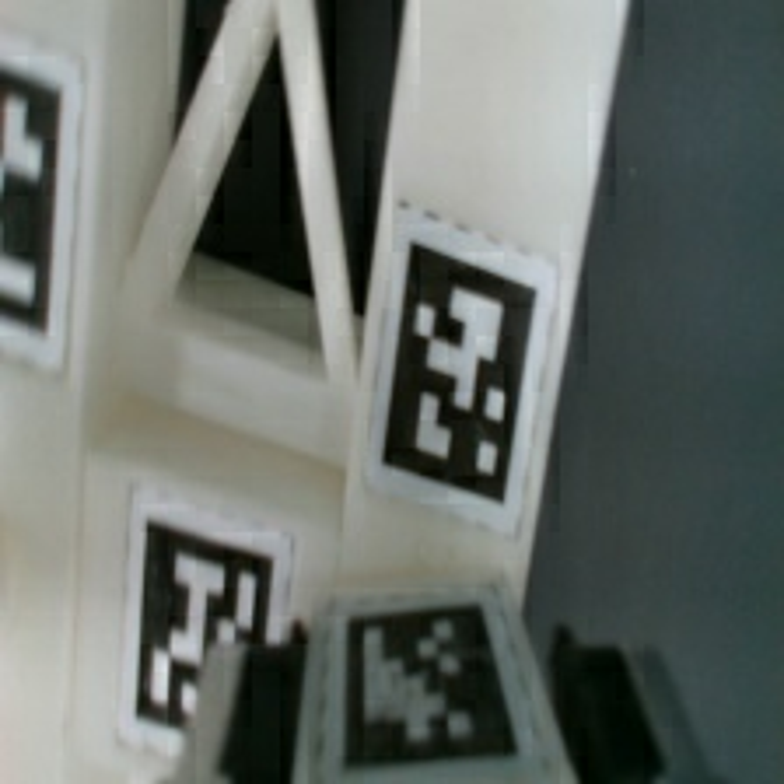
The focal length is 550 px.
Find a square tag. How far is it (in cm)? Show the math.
Location: (201, 579)
Edges: (129, 619), (286, 628)
Size in the image = √((286 - 129)² + (628 - 619)²) = 157 px
Real size ≈ 2.6 cm
Depth = focal length × real size / size in the image = 550 × 2.6 / 157 = 9.1 cm
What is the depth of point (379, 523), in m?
0.090
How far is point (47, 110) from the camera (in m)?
0.079
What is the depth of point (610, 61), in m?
0.082
